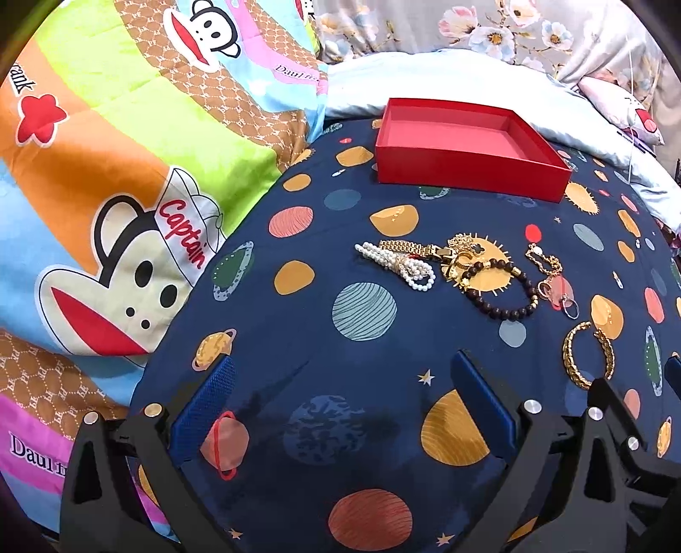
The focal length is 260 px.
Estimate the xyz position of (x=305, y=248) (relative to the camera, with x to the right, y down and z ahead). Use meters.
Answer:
(-0.033, -0.026, 0.244)

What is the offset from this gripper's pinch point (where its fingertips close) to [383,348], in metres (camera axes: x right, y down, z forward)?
(0.030, 0.014, 0.043)

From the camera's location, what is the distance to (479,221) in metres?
0.234

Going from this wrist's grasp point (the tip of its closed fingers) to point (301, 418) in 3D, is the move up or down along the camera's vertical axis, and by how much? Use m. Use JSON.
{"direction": "down", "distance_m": 0.056}

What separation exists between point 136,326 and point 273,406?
6.24 inches

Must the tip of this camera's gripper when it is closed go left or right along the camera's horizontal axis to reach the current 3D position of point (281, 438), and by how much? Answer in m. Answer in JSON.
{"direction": "left", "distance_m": 0.037}

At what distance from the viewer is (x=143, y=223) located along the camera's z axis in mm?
200

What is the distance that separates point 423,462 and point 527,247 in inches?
8.23

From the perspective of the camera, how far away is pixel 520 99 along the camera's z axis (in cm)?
44.0

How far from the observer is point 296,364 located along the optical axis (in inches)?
6.84

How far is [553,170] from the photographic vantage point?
205mm

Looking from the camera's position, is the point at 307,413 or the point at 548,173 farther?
the point at 548,173

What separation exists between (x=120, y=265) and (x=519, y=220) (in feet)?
1.311

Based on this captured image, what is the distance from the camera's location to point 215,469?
0.126m

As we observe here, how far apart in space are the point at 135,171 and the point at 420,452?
31.6 cm

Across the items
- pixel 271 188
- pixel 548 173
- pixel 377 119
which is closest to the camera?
pixel 548 173

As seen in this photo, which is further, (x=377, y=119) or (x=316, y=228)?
(x=377, y=119)

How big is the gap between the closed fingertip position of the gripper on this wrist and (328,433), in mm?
63

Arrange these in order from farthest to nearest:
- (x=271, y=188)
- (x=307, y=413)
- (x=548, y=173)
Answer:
1. (x=271, y=188)
2. (x=548, y=173)
3. (x=307, y=413)

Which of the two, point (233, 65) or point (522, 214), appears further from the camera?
point (233, 65)

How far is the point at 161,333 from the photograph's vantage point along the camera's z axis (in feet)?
0.691

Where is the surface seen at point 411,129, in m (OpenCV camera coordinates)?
(0.122, -0.252, 0.388)

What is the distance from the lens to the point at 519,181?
9.19 inches

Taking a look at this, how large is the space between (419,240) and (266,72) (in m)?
0.514

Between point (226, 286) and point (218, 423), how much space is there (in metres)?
0.125

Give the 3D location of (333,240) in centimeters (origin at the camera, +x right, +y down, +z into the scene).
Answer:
(-0.6, -3.3, 24.5)

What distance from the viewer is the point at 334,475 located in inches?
4.83
